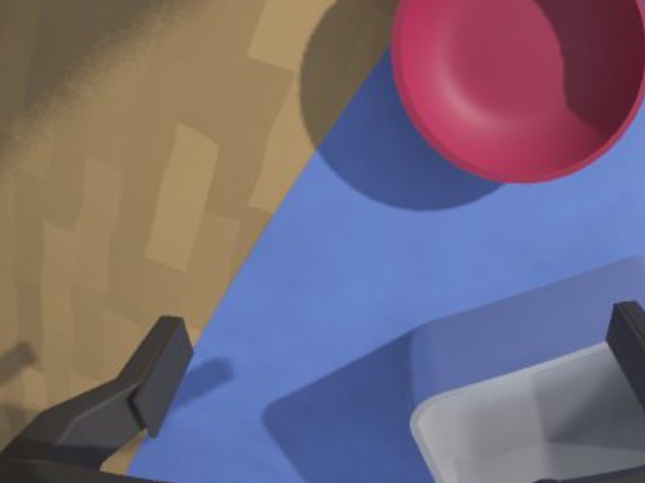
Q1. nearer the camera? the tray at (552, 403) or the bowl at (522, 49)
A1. the bowl

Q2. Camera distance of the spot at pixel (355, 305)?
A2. 0.214 m

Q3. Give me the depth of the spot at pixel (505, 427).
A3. 0.237 m

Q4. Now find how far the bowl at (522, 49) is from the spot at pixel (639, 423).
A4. 0.208 m

